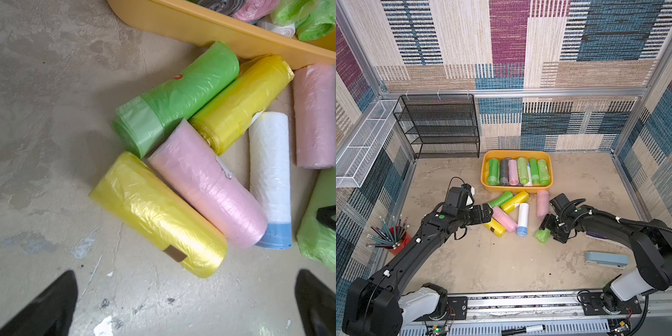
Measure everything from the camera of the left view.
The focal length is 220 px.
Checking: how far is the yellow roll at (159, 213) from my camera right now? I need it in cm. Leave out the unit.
18.4
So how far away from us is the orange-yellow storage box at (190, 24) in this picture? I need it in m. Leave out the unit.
0.209
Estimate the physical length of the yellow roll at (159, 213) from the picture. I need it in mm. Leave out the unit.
127
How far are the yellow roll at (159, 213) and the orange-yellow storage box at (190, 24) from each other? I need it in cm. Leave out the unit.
16.4
